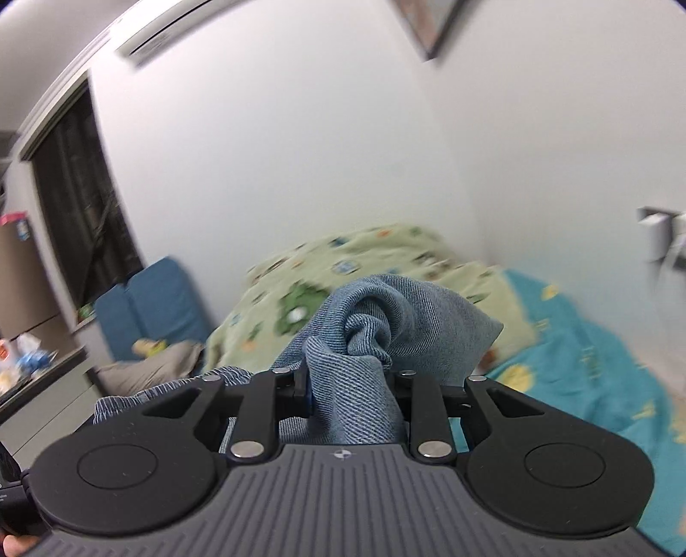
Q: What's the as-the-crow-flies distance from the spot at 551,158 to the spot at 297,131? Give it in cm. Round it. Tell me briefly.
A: Straight line: 94 cm.
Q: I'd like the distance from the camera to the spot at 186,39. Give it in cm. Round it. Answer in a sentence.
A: I'd say 104 cm.
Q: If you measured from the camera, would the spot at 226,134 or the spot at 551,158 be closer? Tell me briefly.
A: the spot at 551,158
